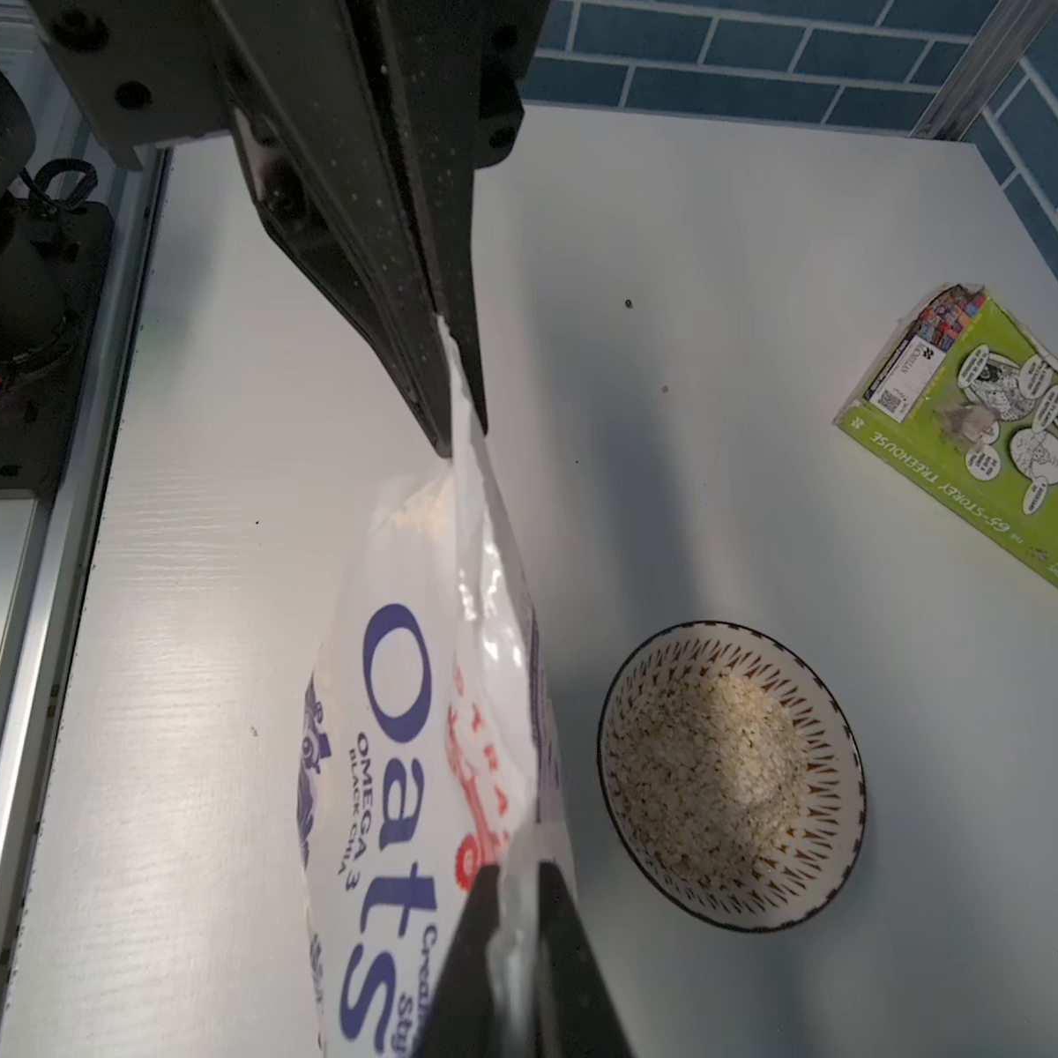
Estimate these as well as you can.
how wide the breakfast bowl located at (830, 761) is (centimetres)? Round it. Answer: 11
